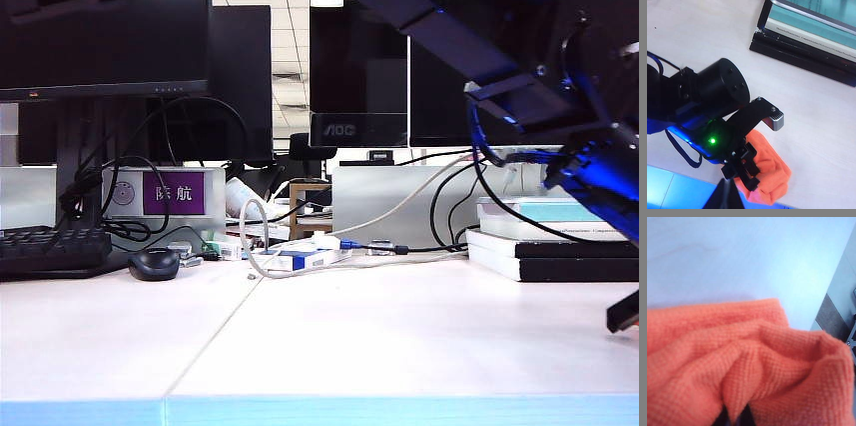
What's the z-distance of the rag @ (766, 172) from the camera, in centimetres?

33.2 centimeters.

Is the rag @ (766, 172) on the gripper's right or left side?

Right.

